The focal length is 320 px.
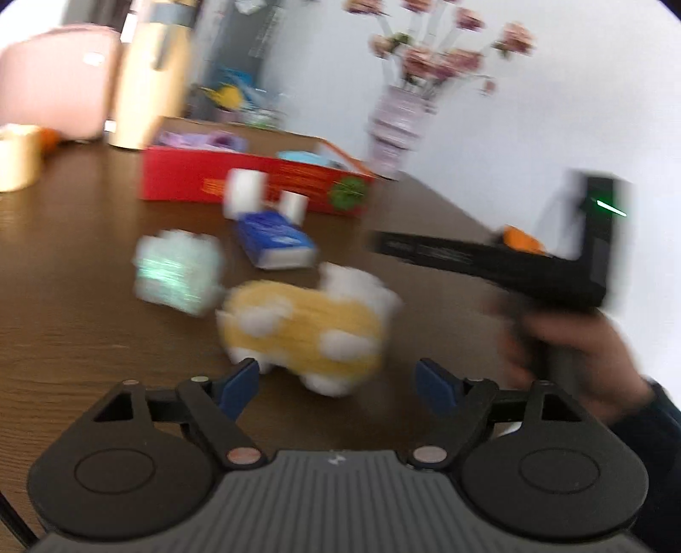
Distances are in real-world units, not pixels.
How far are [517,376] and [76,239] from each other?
1.307 feet

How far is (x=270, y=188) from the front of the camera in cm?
39.3

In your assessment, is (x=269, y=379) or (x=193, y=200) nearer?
(x=269, y=379)

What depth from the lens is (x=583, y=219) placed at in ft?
0.459

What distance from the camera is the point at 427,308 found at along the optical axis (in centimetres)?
33.9

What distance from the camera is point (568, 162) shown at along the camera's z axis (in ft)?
1.804

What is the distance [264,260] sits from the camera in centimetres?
29.0

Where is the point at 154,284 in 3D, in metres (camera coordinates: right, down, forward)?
(-0.125, 0.000, 0.190)

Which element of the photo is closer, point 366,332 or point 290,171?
point 366,332

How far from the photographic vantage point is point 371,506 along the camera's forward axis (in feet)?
0.146

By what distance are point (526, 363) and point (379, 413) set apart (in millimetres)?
105

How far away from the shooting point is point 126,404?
0.074 metres

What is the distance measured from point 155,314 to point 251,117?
2.170 meters

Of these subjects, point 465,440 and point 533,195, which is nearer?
point 465,440

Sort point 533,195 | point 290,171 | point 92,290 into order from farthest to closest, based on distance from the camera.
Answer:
point 533,195, point 290,171, point 92,290

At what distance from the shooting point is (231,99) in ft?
7.400

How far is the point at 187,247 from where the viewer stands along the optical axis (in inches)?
8.13

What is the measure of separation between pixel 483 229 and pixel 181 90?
74.9cm

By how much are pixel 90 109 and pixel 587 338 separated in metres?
0.759

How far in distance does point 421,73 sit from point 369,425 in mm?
648

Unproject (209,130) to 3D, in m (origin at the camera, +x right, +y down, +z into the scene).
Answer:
(-0.235, -0.280, 0.497)

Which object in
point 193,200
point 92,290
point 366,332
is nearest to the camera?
point 366,332

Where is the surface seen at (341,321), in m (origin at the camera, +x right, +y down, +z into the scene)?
(0.002, 0.019, 0.165)
